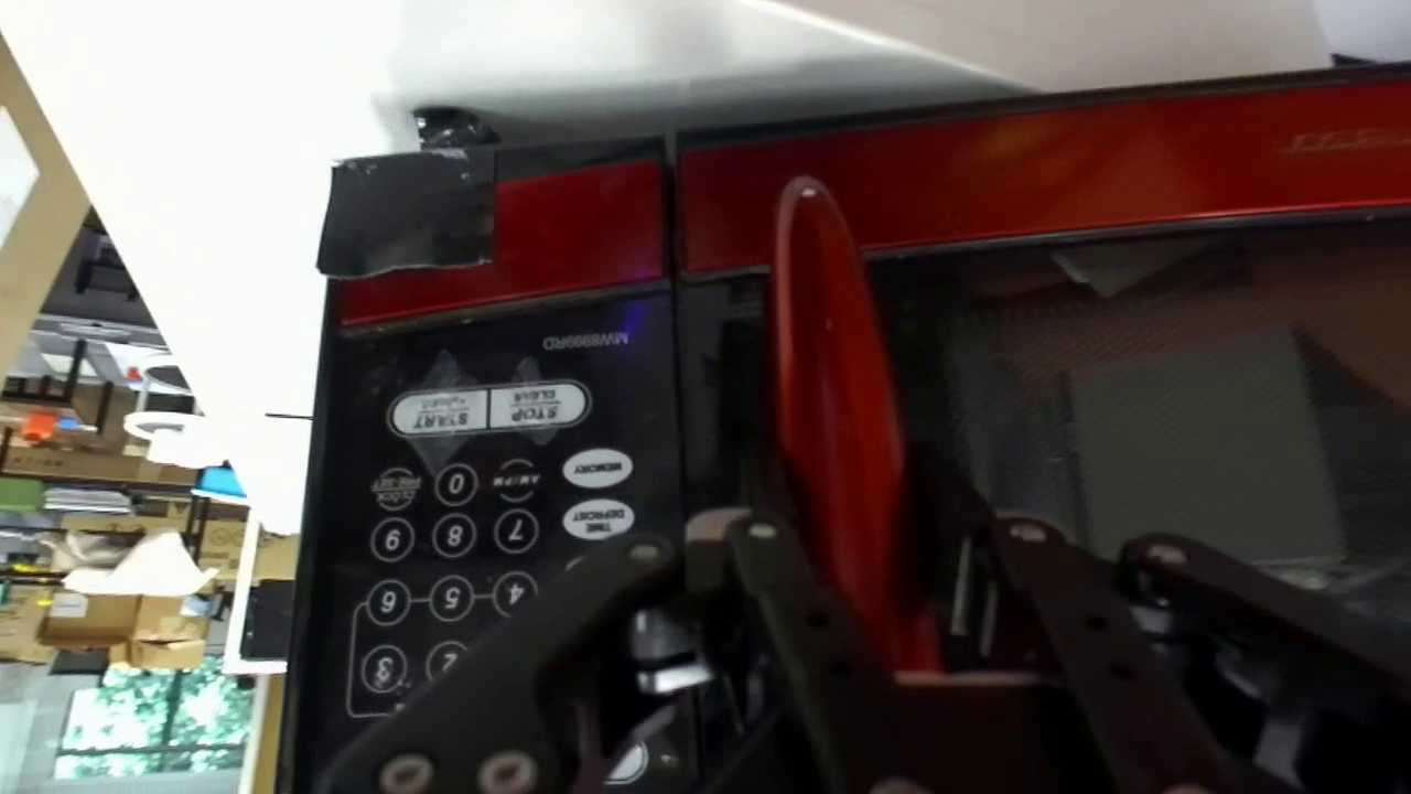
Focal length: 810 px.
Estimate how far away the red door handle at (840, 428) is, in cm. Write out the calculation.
Real span: about 2.5 cm
Endpoints: (779, 439), (898, 418)
Span in pixels = sqrt((898 - 779)^2 + (439 - 418)^2) = 121 px
Depth = focal length * real span / span in pixels = 810 * 2.5 / 121 = 16.7 cm
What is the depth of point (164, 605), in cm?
302.4
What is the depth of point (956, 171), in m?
0.223
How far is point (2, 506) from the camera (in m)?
2.519
